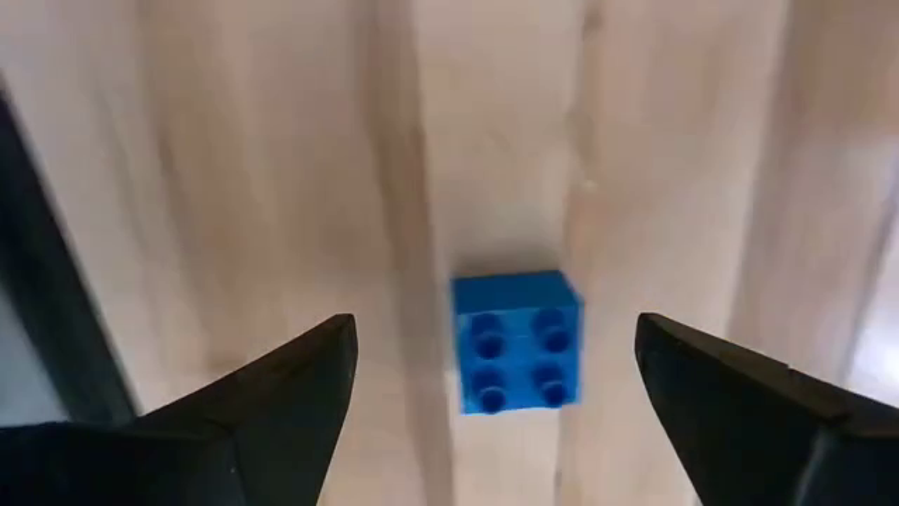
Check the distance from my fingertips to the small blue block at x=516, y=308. Around 6 mm to the small blue block at x=516, y=308.
